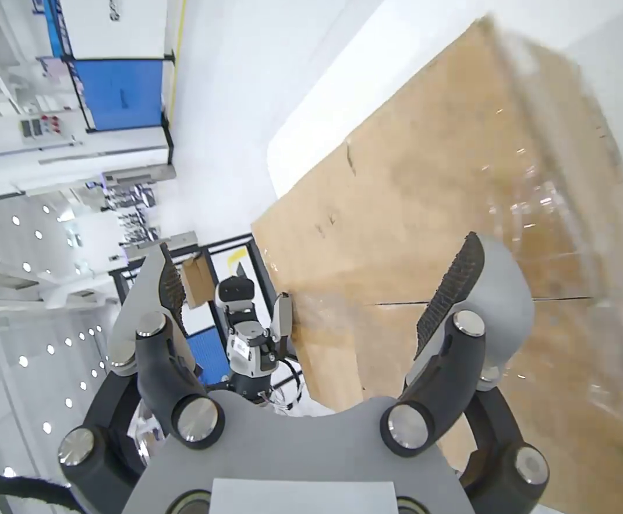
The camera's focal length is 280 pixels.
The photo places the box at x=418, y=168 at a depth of 14.7 cm.
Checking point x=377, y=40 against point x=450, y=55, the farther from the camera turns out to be point x=377, y=40.
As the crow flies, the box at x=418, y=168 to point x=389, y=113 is 3.6 cm.
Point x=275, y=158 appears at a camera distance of 56.6 cm.
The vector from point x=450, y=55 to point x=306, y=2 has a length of 154.0 cm.
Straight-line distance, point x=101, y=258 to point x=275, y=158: 539.8 cm.
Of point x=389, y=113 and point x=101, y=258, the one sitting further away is point x=101, y=258.
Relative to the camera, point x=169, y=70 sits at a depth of 308.4 cm.
